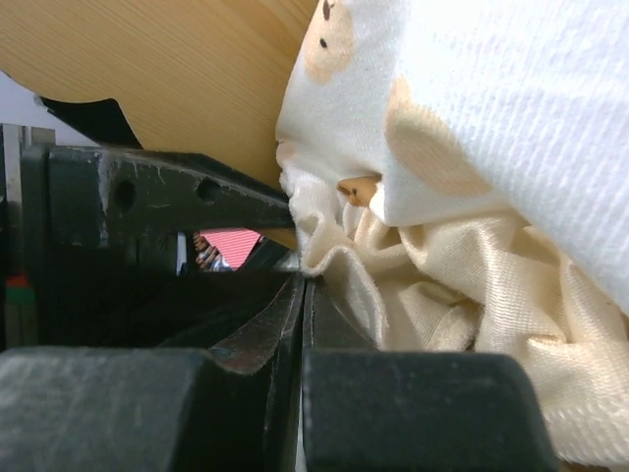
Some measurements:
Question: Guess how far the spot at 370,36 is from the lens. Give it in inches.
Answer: 4.3 in.

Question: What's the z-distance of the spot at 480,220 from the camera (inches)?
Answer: Approximately 3.6 in.

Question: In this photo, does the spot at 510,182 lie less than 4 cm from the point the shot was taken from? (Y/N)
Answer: N

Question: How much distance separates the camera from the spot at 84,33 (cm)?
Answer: 14.2 cm from the camera.

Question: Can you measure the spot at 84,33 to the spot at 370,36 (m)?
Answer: The distance is about 0.109 m.

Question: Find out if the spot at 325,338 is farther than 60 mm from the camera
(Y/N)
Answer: Y

